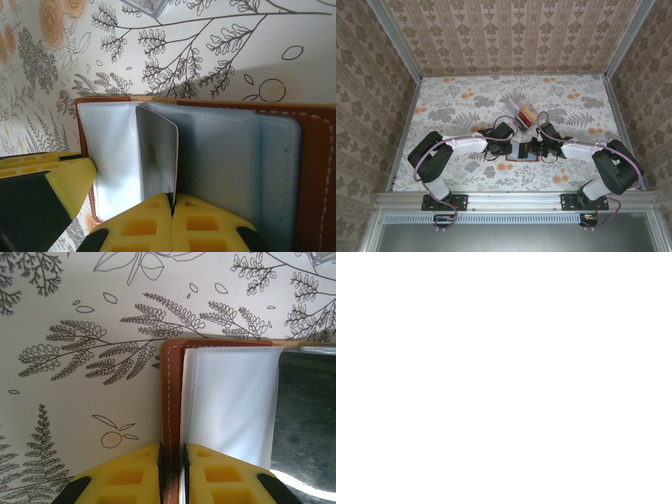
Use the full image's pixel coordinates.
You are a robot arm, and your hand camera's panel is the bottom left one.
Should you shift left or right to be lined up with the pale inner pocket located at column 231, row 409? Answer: Right.
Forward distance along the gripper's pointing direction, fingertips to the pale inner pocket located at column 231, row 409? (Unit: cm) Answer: 1.4 centimeters.
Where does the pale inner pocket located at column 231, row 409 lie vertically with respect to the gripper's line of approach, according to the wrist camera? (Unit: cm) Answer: 1.4 centimeters up.
